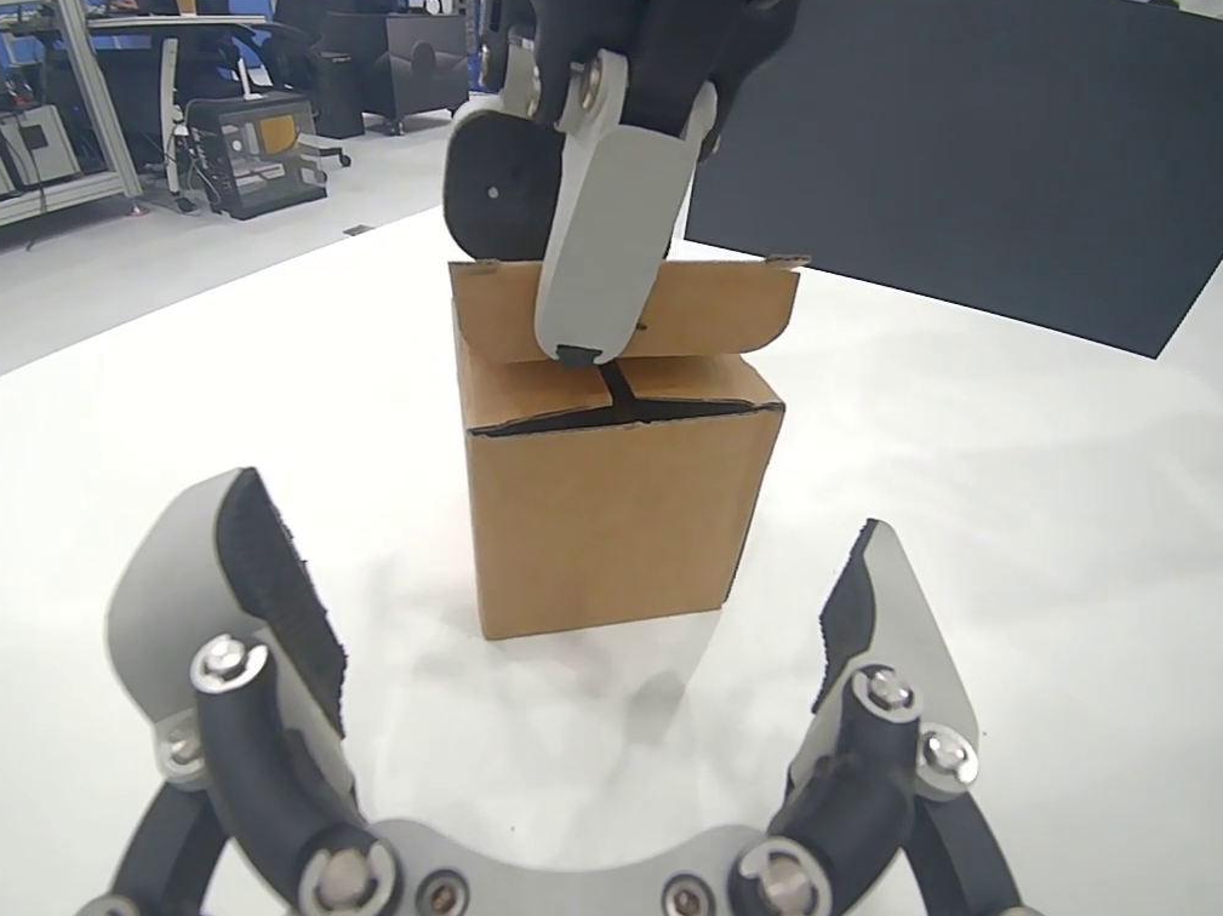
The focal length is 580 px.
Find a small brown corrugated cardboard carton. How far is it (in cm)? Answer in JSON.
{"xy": [613, 482], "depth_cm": 15.1}
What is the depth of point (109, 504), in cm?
23.2
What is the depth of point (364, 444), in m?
0.265
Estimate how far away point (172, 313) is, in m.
0.362
